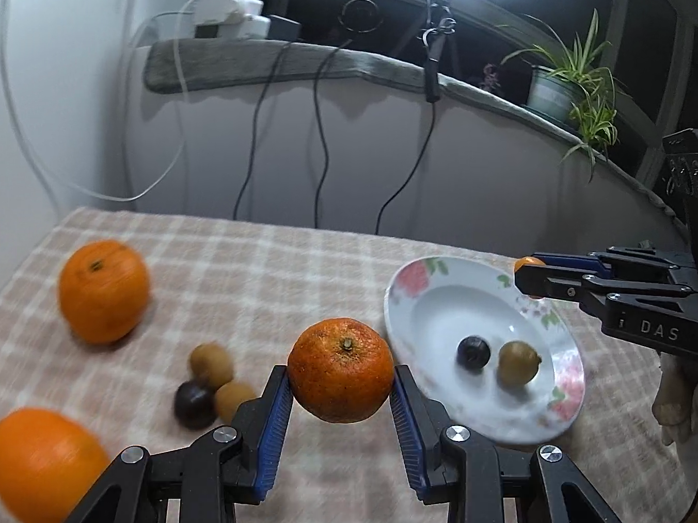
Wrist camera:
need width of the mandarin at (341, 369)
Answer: 3.7 centimeters
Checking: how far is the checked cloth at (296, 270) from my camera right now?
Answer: 27.0 centimeters
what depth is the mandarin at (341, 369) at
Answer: 9.8 centimeters
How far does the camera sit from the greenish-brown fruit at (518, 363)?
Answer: 19.4 centimeters
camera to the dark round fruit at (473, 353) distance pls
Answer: 20.7 centimeters
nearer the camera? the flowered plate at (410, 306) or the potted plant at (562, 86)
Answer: The flowered plate
